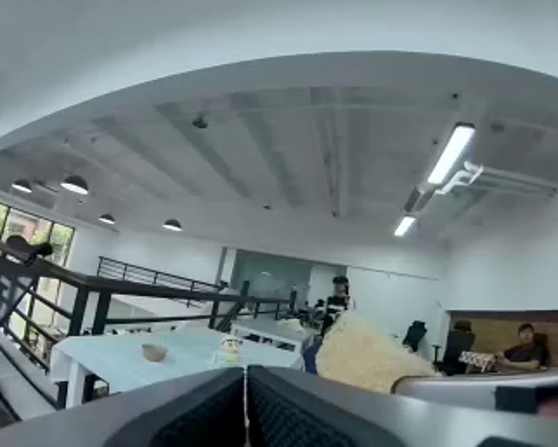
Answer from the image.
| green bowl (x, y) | not in the image |
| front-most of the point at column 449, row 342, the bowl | bowl |
